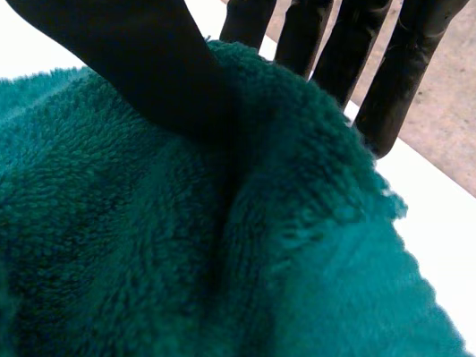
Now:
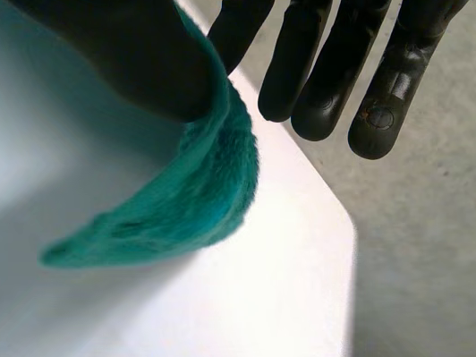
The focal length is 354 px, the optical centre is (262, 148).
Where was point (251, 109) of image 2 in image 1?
[437, 189]
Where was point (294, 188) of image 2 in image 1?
out of view
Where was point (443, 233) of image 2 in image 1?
out of view
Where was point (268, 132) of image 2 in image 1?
[467, 214]
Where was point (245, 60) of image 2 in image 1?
[404, 129]
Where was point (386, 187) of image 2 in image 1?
out of view
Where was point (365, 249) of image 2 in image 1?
out of view
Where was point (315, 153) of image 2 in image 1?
out of view
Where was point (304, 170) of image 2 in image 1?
out of view
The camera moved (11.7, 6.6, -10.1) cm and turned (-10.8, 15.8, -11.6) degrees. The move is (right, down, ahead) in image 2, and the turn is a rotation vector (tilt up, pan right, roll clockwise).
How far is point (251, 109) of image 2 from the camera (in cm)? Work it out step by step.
Match in image 1: (437, 189)
Lens distortion: small
With the camera's turn undone = (437, 189) rotated by (10.8, -15.8, 11.6) degrees = (323, 143)
Disparity in x = 323 - 251 = 72 px
Pixels from centre = 323 - 262 = 61 px
Depth = (focal length * move right - pixels from centre * move ahead) / disparity = (354 * 11.7 - 61 * (-10.1)) / 72 = (4141.8 - (-616.1)) / 72 = 4757.9 / 72 = 66.1 cm
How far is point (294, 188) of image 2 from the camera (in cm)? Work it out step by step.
Match in image 1: out of view, so can't triangulate
Estimated depth: about 63.8 cm
